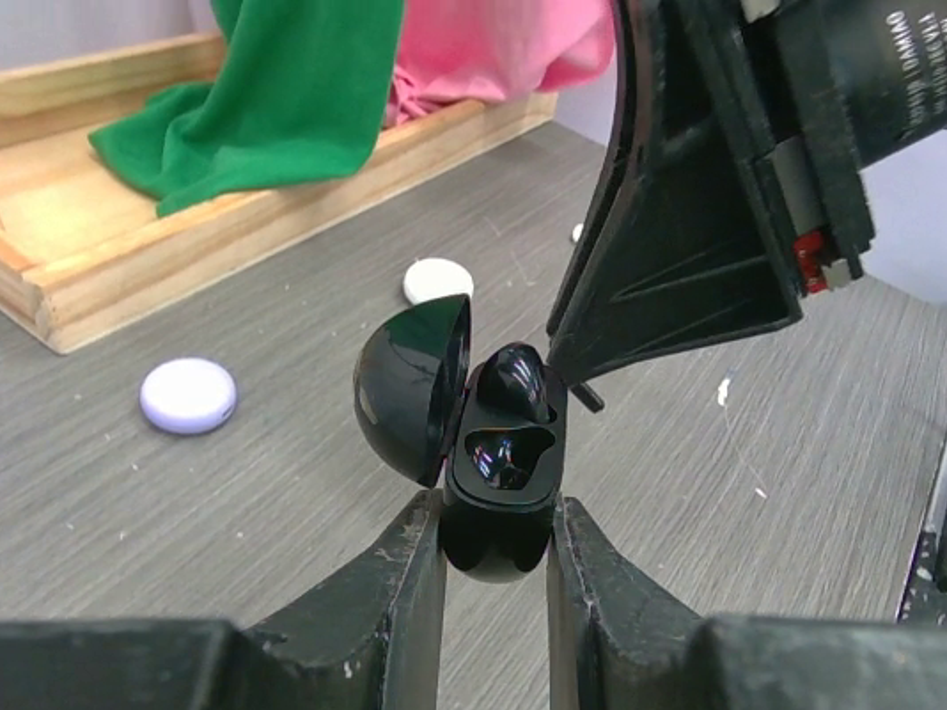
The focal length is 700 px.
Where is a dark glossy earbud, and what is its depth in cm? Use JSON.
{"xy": [513, 389], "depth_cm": 12.9}
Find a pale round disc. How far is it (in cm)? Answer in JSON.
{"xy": [190, 391], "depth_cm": 37.6}
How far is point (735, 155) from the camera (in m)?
0.172
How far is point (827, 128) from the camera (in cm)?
16.7
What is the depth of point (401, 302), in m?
0.493
